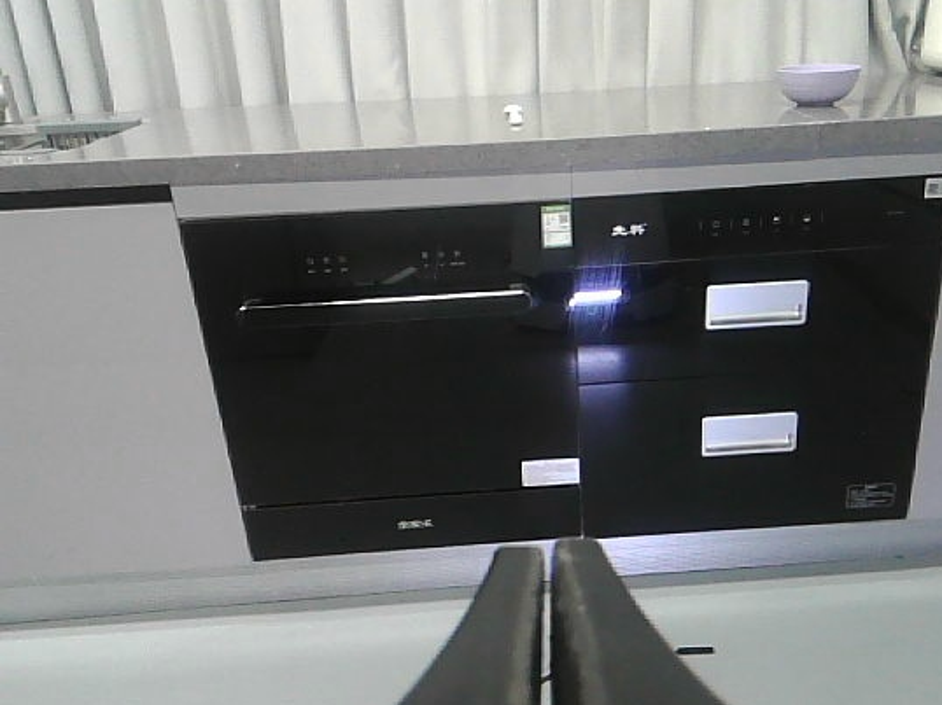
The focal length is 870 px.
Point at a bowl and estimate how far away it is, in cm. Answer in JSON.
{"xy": [815, 84], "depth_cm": 137.3}
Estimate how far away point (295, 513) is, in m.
1.493
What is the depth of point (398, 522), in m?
1.518
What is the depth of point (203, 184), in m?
1.254
